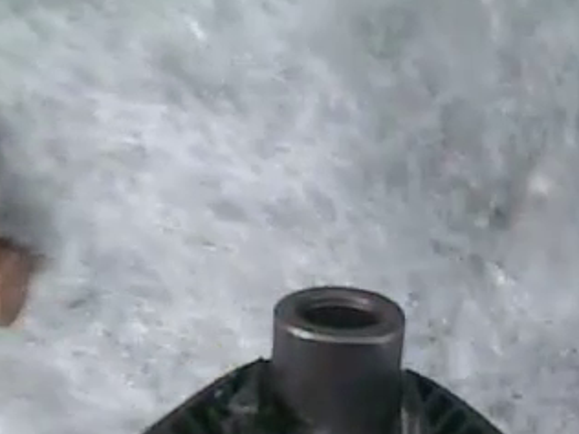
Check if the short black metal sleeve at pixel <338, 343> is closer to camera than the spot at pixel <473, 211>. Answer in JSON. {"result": true}
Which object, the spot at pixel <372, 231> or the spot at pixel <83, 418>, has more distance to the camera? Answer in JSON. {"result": "spot at pixel <83, 418>"}
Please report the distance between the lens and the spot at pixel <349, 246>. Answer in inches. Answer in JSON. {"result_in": 6.1}
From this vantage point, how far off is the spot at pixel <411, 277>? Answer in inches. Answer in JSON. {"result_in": 6.1}
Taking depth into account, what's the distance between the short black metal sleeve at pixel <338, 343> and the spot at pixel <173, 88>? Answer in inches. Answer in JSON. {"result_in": 2.5}
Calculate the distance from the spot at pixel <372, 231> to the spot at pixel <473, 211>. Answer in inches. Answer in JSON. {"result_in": 0.8}
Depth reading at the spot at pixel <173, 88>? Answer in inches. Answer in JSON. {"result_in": 5.9}
